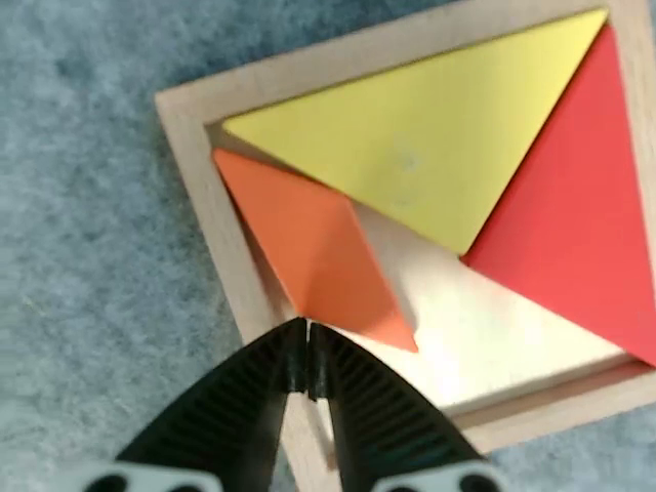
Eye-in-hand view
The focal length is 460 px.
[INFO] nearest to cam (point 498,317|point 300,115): Point 300,115
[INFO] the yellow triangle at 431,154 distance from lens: 113 mm
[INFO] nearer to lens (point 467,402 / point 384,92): Point 384,92
